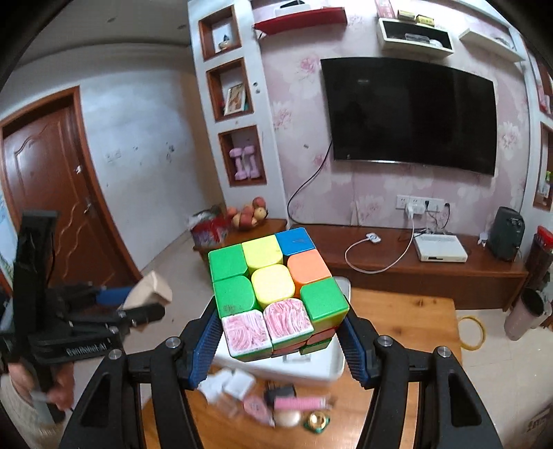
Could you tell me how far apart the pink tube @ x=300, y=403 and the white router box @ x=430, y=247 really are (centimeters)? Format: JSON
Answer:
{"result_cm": 108.8}
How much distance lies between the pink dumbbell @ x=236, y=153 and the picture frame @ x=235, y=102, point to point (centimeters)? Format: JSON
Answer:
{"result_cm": 34.6}
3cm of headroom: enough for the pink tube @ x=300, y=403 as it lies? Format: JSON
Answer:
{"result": false}
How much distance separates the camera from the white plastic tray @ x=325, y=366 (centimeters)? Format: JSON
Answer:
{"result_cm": 38.2}
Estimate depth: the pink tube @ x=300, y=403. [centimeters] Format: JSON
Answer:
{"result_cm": 29.3}
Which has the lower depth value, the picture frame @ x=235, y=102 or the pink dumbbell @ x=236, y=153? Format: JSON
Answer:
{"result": "picture frame"}
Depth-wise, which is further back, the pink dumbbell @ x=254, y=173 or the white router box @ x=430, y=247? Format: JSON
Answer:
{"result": "pink dumbbell"}
